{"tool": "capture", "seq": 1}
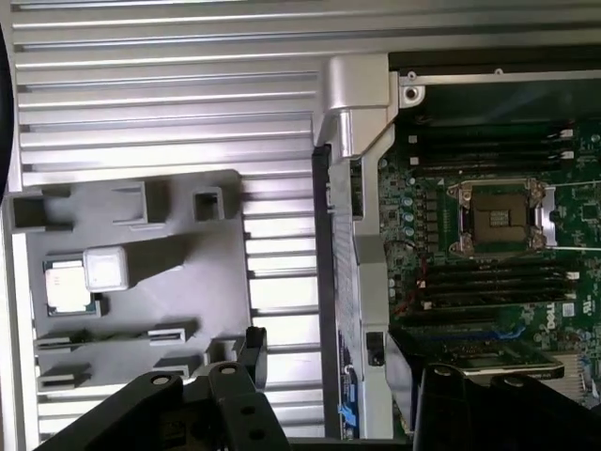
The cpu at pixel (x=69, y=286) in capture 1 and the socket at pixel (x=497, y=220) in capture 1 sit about 0.424 m from each other.
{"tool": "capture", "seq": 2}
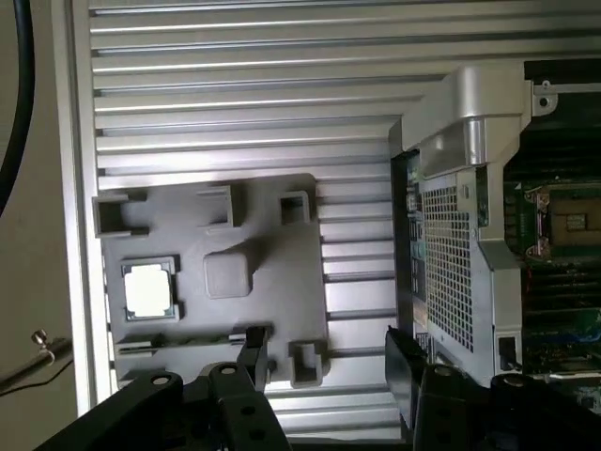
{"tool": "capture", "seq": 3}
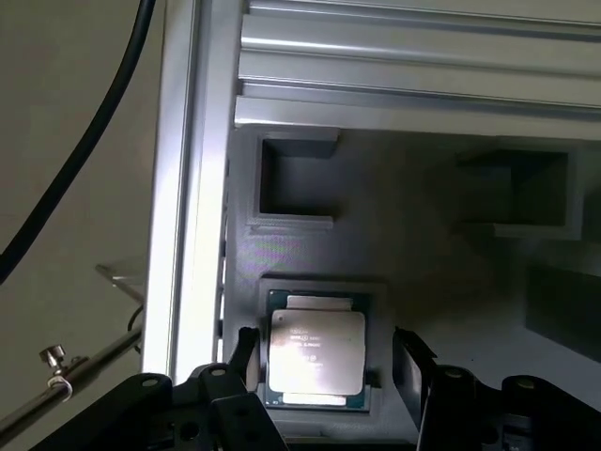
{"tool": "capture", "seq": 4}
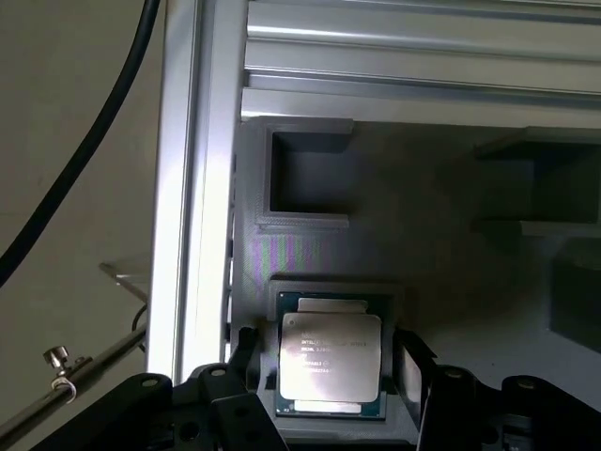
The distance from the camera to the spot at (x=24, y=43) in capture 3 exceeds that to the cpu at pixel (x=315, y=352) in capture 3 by 0.908 m.
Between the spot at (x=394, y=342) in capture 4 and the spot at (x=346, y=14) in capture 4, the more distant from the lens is the spot at (x=346, y=14) in capture 4.
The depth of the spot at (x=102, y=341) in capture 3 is 1.068 m.
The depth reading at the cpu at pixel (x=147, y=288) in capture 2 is 0.358 m.
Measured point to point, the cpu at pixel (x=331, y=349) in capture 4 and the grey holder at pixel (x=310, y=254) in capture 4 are 0.042 m apart.
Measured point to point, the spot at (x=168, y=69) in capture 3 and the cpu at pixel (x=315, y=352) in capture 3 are 0.154 m apart.
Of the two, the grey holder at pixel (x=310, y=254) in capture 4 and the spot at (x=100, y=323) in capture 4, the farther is the spot at (x=100, y=323) in capture 4.
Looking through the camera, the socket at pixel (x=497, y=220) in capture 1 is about 0.360 m away.
